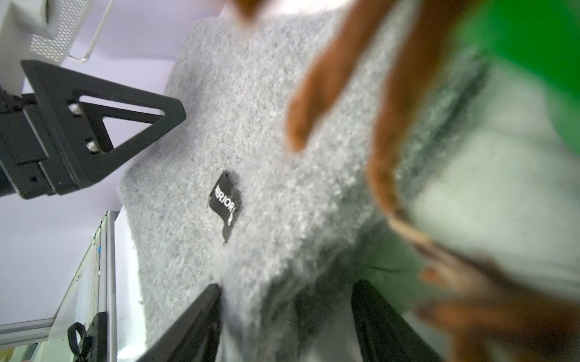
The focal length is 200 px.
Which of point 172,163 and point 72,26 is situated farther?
point 72,26

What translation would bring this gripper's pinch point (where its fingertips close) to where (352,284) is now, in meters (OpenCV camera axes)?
(0.032, -0.002, 0.004)

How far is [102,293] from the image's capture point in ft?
1.064

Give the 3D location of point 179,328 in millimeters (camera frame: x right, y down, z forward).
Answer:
(-35, 45, 66)

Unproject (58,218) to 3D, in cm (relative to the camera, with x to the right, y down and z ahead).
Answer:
(-45.5, 7.5, 40.3)

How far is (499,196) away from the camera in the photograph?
7.0cm

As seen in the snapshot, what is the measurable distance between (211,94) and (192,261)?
4.97 inches

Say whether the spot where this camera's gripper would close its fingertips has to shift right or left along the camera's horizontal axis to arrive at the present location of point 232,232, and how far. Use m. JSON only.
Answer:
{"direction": "left", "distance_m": 0.031}

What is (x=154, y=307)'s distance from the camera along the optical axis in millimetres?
149

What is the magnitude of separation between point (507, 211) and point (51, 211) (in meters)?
0.623

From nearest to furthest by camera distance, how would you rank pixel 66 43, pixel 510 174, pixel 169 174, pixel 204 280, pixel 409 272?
pixel 510 174 < pixel 409 272 < pixel 204 280 < pixel 169 174 < pixel 66 43

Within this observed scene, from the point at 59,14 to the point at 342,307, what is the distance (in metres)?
0.373

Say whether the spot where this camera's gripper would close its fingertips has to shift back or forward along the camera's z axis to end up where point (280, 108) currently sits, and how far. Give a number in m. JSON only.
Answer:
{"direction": "forward", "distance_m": 0.023}

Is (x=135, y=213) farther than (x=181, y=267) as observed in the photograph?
Yes

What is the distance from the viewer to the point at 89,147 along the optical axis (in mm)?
134

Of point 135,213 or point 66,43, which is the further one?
point 66,43

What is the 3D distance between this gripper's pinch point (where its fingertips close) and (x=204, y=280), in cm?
5.9

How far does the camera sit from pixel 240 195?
0.398 ft

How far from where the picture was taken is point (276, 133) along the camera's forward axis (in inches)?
4.53

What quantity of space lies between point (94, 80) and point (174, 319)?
0.512 ft

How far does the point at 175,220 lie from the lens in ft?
0.529

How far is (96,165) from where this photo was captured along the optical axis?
13.5 centimetres

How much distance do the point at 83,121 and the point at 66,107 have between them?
10 millimetres

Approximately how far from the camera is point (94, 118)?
0.147 metres

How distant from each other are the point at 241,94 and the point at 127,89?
8.1cm

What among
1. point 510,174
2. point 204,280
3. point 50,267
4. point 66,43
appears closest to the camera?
point 510,174

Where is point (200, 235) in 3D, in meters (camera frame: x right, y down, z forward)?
(-0.060, 0.036, 0.140)
